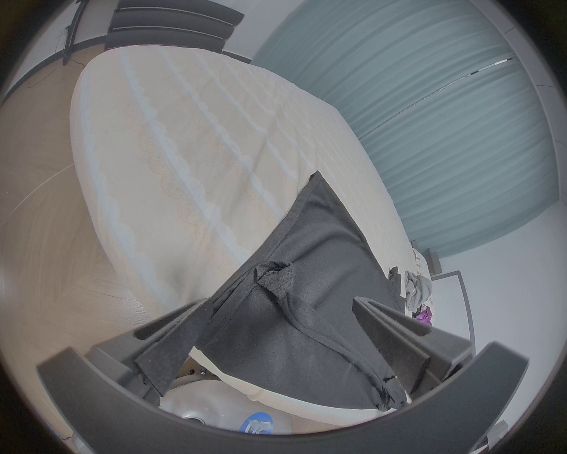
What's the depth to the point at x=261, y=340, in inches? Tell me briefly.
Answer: From the viewpoint of this photo, the point at x=261, y=340 is 4.9 inches away.
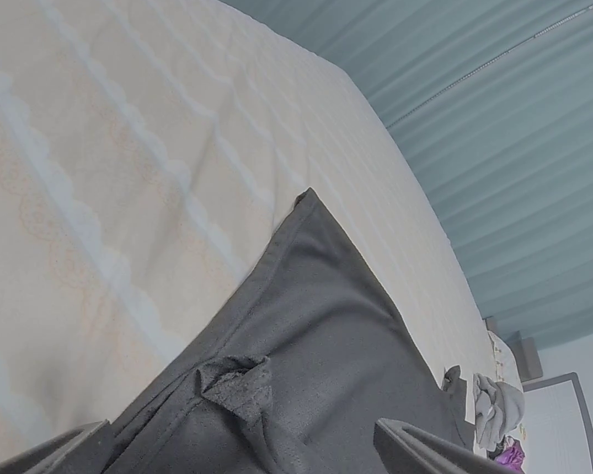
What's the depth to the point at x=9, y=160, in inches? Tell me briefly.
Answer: From the viewpoint of this photo, the point at x=9, y=160 is 4.0 inches away.
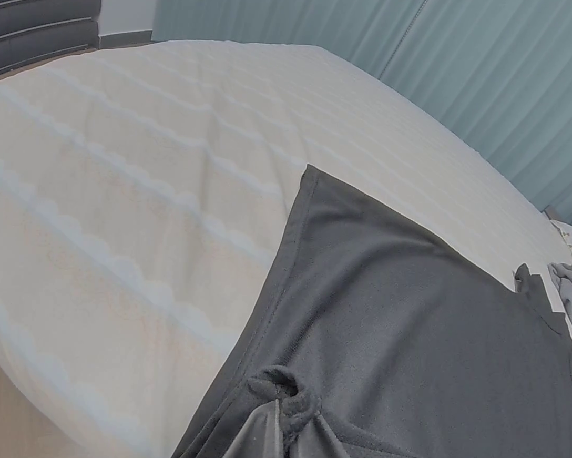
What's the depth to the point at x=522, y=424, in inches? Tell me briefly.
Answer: From the viewpoint of this photo, the point at x=522, y=424 is 7.4 inches away.
